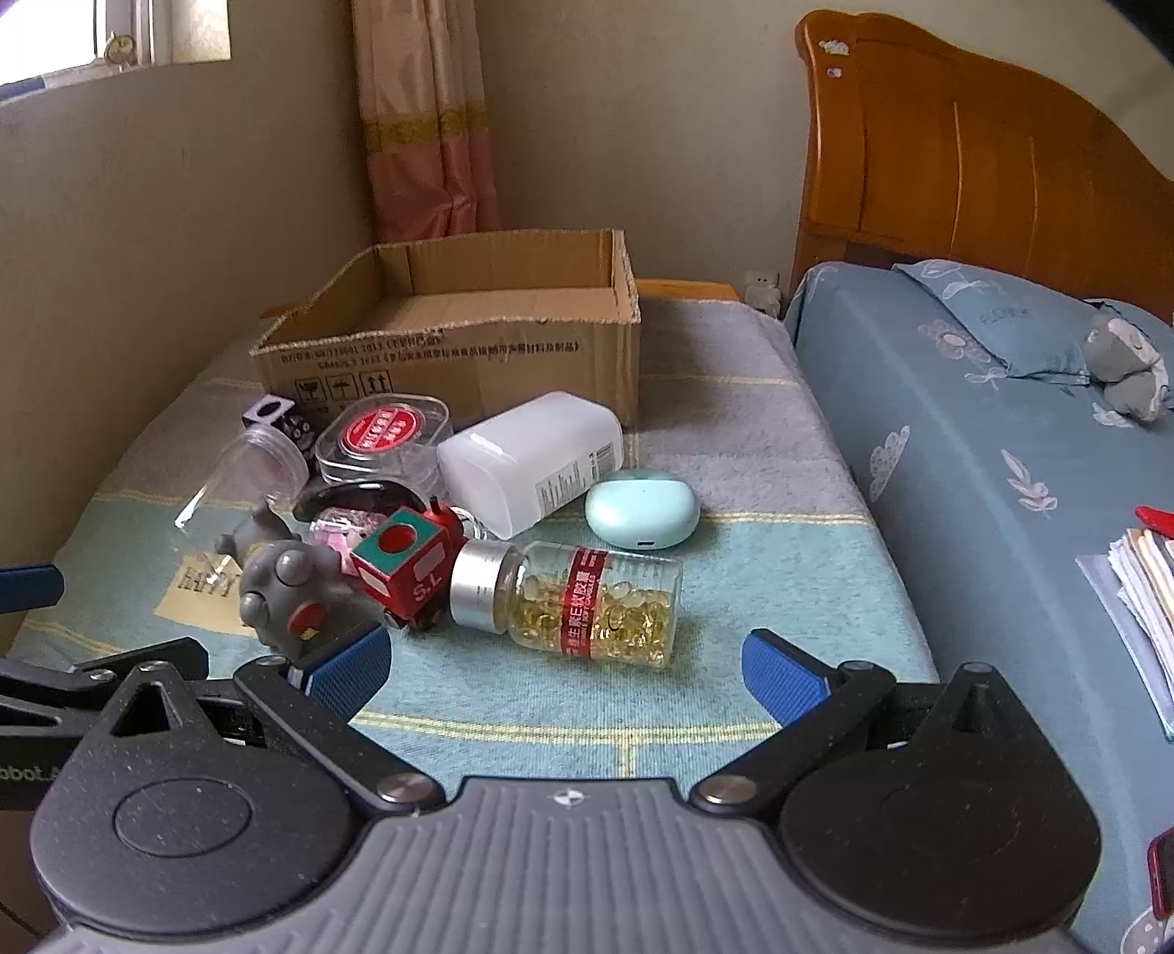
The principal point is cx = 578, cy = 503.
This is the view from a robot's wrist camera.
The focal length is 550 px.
where is the capsule bottle relative to the camera? answer as x, y, z in m, using x right, y down, z forward. Answer: (0.005, 0.038, 0.209)
From the gripper camera's point of view, where exactly is the grey toy? Please answer with x, y, z in m using the axes x right, y down, z forward. Answer: (-0.126, 0.041, 0.220)
